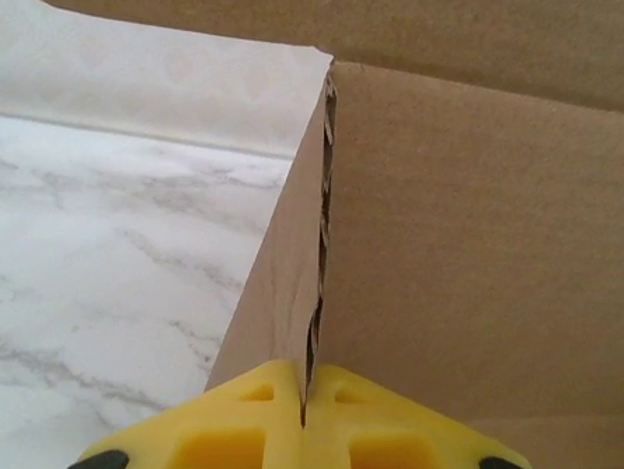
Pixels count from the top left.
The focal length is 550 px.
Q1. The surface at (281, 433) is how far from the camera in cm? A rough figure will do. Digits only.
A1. 7

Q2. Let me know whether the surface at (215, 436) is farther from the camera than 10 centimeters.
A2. No.

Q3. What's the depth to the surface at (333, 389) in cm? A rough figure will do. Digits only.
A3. 8

